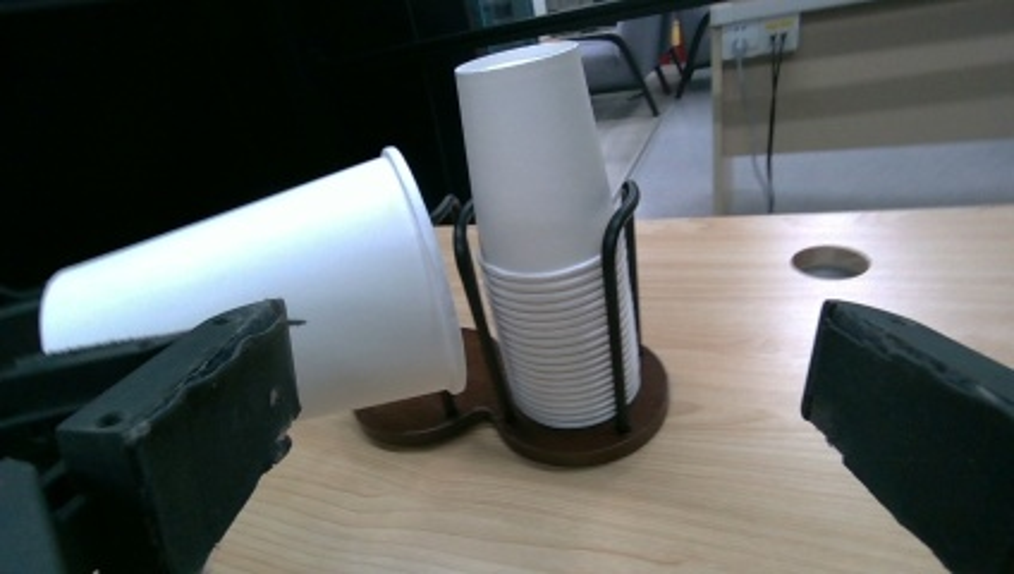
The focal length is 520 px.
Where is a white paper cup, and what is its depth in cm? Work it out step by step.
Position in the image: (544, 197)
Edge pixels: (470, 168), (598, 149)
Size in the image = sqrt((598 - 470)^2 + (168 - 149)^2) = 129 px
Actual size: about 5.6 cm
Distance = focal length * actual size / size in the image = 520 * 5.6 / 129 = 22.6 cm
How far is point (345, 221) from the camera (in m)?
0.13
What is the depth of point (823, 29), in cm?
123.0
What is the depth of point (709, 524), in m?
0.23
